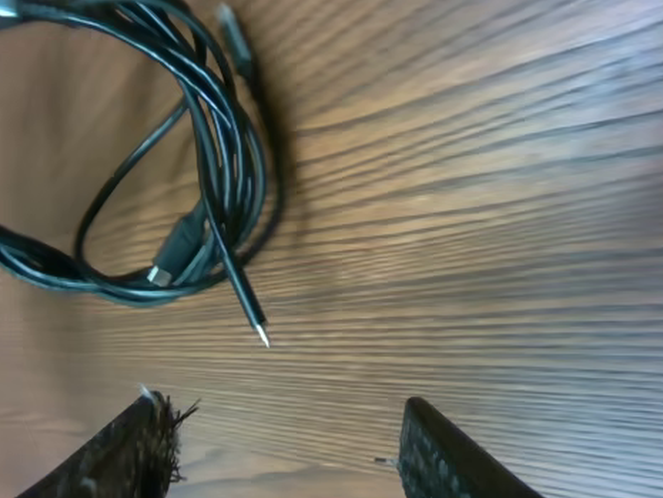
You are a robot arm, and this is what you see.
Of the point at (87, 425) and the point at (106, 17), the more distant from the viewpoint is the point at (87, 425).
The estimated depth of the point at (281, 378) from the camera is 24 centimetres.
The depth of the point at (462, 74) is 16 centimetres.
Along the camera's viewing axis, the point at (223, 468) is 29 centimetres out.
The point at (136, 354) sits 32 centimetres from the camera.
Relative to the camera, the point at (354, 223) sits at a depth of 19 centimetres.
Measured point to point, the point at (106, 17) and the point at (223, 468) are 26 centimetres apart.
